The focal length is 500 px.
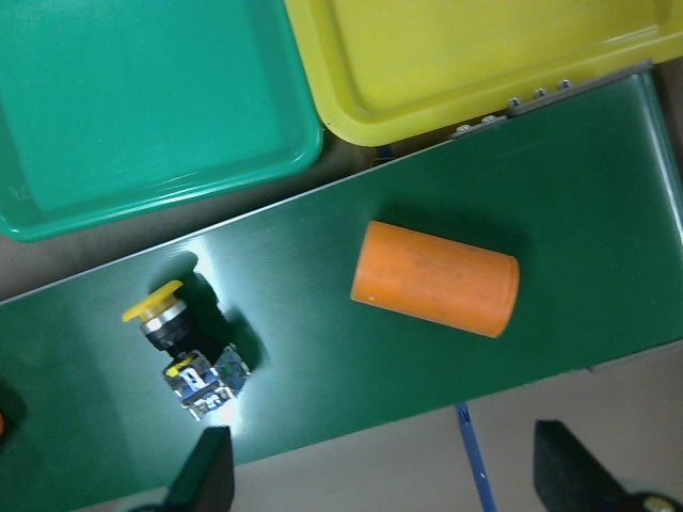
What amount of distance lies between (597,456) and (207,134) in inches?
14.70

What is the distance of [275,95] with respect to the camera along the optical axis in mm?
346

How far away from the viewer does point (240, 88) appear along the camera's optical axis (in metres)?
0.348

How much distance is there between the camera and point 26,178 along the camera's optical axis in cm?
37.0

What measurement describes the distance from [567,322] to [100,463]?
1.008 ft

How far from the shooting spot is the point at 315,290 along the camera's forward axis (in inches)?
11.76

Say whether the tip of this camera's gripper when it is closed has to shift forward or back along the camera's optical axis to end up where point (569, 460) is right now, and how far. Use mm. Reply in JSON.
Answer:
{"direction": "back", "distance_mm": 38}

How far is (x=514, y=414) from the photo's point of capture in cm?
37.2

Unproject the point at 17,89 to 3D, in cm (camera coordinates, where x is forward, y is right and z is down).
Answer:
(36.0, -23.8, -12.2)

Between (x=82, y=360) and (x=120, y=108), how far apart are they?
0.584 feet

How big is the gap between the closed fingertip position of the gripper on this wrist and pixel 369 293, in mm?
107

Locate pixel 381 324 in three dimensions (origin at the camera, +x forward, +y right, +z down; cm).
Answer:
(29.8, 2.3, 4.1)

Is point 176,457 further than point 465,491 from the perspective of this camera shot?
No

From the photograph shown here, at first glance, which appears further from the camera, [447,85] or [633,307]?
[447,85]

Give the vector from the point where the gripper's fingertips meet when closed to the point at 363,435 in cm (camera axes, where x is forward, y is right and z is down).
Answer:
(22.4, 0.3, 8.1)

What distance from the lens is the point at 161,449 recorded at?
32.1 cm

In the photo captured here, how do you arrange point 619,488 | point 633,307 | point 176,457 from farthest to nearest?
point 176,457, point 633,307, point 619,488

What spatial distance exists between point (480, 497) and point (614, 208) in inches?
9.62

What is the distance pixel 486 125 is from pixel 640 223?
0.102 meters

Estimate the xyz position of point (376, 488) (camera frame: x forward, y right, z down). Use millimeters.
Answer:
(391, 25, 183)

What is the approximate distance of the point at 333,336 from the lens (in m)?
0.302

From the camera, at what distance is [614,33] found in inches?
12.71

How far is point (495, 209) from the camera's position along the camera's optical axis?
0.927 feet

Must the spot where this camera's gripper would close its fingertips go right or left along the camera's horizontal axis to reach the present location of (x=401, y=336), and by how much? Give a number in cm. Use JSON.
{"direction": "right", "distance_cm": 2.3}

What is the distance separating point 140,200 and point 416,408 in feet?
0.760

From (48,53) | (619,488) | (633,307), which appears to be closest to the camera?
(619,488)

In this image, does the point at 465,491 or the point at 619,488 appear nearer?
the point at 619,488
